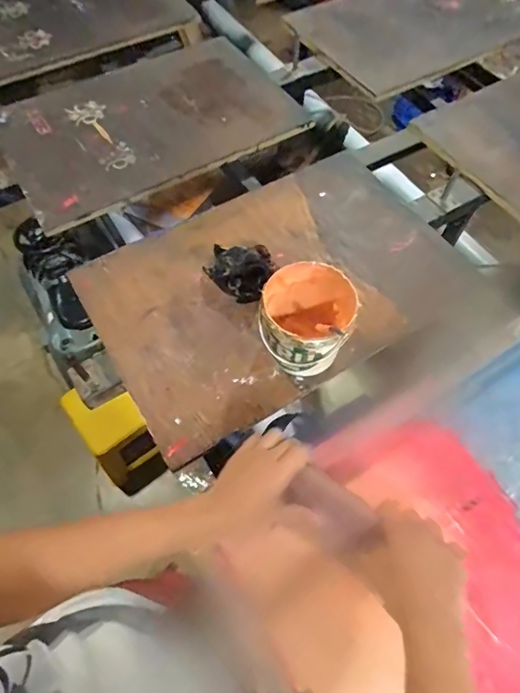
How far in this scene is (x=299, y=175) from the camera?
2.922ft

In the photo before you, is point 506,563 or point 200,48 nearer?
point 506,563

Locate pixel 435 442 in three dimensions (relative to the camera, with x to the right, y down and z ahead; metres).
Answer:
(0.244, 0.133, 0.630)

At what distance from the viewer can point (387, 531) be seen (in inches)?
18.57

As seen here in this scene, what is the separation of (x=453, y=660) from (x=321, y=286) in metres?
0.502

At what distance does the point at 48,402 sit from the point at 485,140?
1588mm

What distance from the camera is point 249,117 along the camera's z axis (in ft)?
3.381

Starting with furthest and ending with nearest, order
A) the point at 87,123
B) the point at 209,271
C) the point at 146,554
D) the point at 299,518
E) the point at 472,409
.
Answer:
the point at 87,123
the point at 209,271
the point at 472,409
the point at 299,518
the point at 146,554

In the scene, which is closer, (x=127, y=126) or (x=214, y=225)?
(x=214, y=225)

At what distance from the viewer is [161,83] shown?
3.452 ft

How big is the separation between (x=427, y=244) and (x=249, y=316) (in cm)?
35.1

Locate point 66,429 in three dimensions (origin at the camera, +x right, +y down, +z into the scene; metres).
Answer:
(-0.710, 0.304, 1.664)

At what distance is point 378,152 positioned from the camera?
1147mm

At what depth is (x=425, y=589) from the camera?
410 mm

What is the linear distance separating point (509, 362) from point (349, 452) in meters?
0.294

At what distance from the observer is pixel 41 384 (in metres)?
1.718

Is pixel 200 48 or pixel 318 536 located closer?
pixel 318 536

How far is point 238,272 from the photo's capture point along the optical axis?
74.6 cm

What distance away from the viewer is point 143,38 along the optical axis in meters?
1.230

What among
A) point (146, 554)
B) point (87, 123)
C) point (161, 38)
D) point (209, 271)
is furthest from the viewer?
point (161, 38)

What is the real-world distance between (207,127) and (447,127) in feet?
1.752

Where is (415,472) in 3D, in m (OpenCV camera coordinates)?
(0.210, 0.171, 0.615)

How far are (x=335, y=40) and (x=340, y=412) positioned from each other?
1019 millimetres
